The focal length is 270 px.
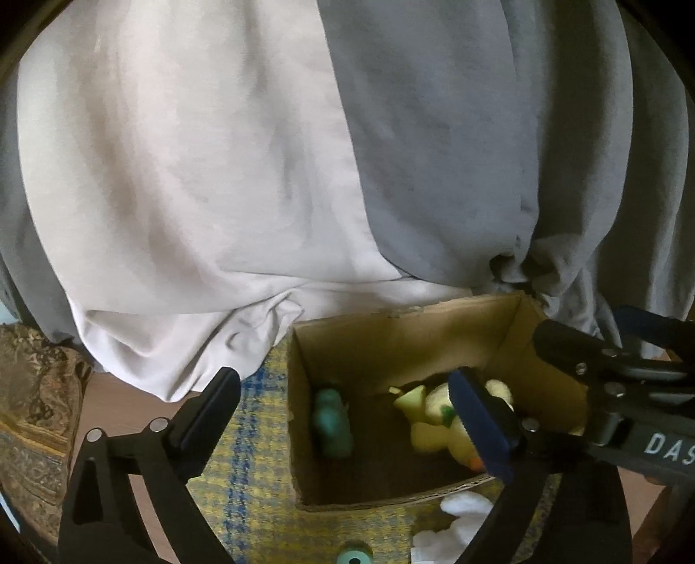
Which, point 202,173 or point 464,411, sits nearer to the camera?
point 464,411

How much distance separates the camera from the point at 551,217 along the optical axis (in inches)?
10.33

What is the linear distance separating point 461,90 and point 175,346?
16.76 inches

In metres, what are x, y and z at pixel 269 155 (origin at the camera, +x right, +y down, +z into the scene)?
(-0.066, -0.122, 0.207)

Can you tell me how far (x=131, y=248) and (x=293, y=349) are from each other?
0.183 metres

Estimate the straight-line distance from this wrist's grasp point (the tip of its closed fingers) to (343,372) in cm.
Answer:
13.8

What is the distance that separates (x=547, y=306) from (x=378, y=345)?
12.76 inches

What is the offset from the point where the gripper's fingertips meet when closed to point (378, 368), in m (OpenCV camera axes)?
(0.034, 0.041, 0.134)

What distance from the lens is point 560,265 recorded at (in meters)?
0.250

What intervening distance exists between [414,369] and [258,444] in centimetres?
20.5

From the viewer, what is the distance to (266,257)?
285 mm

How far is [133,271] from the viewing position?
0.198 meters

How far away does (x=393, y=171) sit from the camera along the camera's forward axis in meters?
0.265

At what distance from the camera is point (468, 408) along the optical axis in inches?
3.50

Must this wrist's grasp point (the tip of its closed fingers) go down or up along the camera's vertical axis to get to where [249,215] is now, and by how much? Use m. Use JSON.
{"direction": "up", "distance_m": 0.111}

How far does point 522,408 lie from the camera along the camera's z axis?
23.2 cm

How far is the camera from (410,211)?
0.297m

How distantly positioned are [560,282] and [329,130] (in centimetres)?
34.0

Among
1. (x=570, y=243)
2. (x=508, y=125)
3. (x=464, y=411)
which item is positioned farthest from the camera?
(x=570, y=243)

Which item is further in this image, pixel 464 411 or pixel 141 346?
pixel 141 346

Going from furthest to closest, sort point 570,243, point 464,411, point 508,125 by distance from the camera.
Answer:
point 570,243
point 508,125
point 464,411

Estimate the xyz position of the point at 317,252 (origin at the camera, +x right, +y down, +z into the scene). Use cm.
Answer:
(-3.1, -4.9, 30.4)

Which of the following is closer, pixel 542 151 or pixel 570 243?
pixel 570 243

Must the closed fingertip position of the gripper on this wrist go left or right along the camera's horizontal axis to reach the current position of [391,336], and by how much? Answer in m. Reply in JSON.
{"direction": "right", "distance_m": 0.042}

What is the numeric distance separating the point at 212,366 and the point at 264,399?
0.087m

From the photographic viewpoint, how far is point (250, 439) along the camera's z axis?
0.922 ft

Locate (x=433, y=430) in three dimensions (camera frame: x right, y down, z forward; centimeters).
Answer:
(8.0, 12.2, 20.9)
